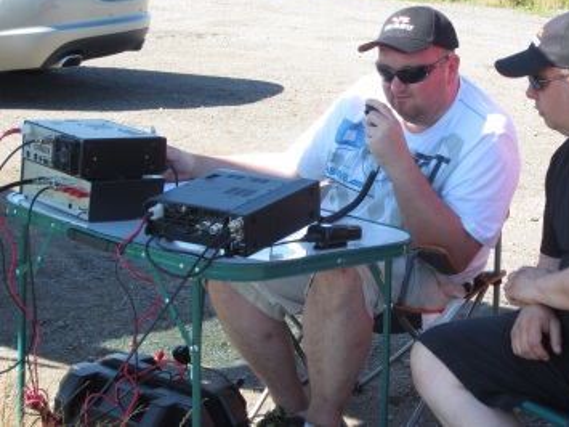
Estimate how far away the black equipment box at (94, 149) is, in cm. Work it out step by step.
Endpoints: (22, 149), (166, 149)
Physical span ≈ 39.8 cm
Span in the image = 166 - 22 = 144 px
Focal length ≈ 1230 px
Distance from the camera = focal length · physical span / span in the image = 1230 · 39.8 / 144 = 340.0 cm
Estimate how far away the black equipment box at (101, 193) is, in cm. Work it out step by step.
Endpoints: (20, 173), (163, 190)
Physical span ≈ 39.7 cm
Span in the image = √((163 - 20)² + (190 - 173)²) = 144 px
Distance from the camera = focal length · physical span / span in the image = 1230 · 39.7 / 144 = 339.1 cm
